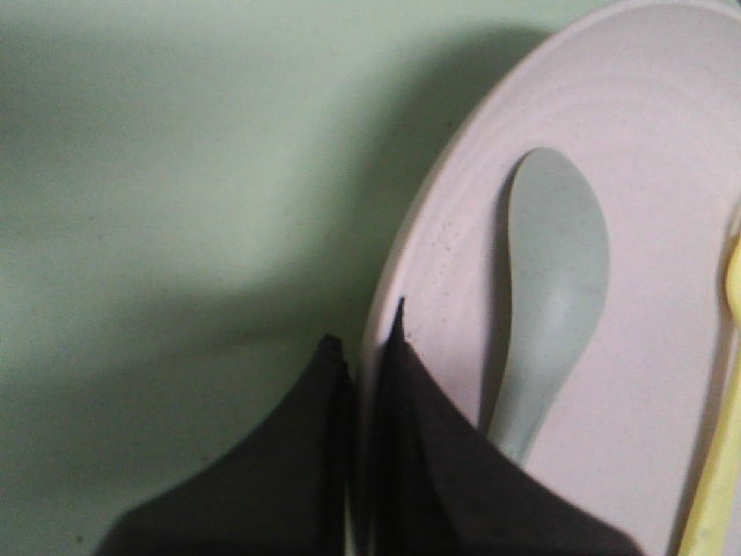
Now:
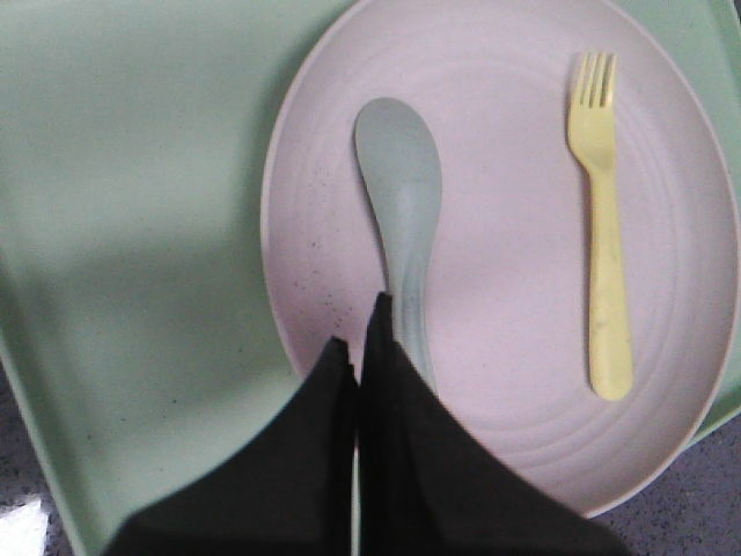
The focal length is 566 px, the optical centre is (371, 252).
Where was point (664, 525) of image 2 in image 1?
out of view
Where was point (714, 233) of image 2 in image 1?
out of view
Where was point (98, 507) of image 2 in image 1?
out of view
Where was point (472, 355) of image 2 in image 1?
hidden
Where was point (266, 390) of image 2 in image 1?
hidden
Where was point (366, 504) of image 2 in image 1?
on the gripper
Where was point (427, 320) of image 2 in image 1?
hidden
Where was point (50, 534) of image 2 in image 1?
out of view
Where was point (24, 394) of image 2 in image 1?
out of view
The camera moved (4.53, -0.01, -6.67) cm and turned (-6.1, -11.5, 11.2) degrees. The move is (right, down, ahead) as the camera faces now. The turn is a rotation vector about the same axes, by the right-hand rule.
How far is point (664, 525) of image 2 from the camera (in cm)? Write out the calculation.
Same point in image 1: out of view, so can't triangulate
Estimated depth ≈ 27.9 cm
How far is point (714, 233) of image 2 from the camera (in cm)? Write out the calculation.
Same point in image 1: out of view, so can't triangulate
Estimated depth ≈ 27.6 cm
